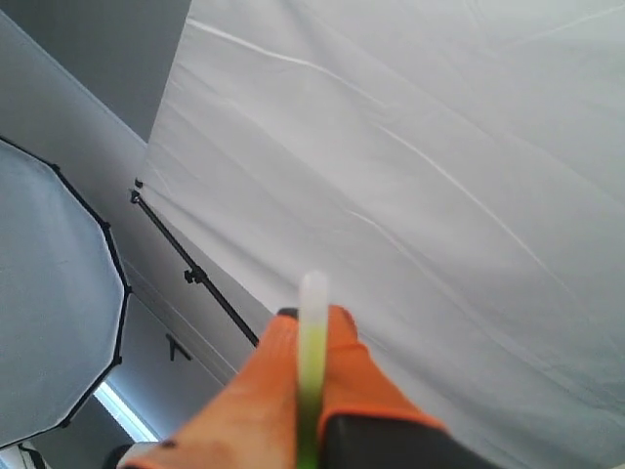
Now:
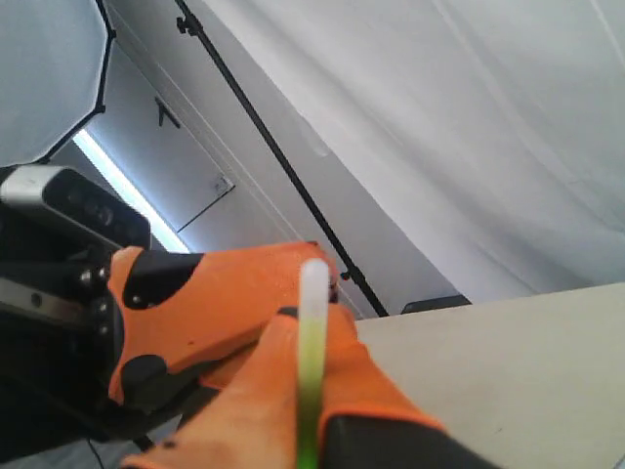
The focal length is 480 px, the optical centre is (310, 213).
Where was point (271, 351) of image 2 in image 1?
on the gripper
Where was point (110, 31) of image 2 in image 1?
[127, 288]
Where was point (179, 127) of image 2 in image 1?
[190, 359]
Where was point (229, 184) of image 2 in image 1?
hidden
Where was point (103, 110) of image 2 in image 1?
[120, 362]
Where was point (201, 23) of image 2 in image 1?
[206, 272]
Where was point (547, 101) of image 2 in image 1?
[498, 303]
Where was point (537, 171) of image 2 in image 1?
[514, 363]
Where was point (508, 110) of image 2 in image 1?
[471, 314]
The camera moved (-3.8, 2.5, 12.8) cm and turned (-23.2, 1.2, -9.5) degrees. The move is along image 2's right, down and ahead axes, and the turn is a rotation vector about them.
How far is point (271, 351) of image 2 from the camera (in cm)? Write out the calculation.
Same point in image 1: it moves with the camera, so can't triangulate
Depth by eye: about 9.1 cm
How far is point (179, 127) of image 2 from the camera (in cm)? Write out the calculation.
Same point in image 1: (190, 359)
Lens distortion: small
Corrected for the turn = (190, 359) rotated by (23.2, -1.2, 9.5) degrees = (177, 139)
Disparity in y = 139 - 127 = 12 px
Pixels from centre = 139 - 213 = -74 px
Depth = (focal length * move down - pixels from centre * move ahead) / disparity = (480 * 2.5 - (-74) * 12.8) / 12 = (1200 - (-947.2)) / 12 = 2147.2 / 12 = 178.9 cm
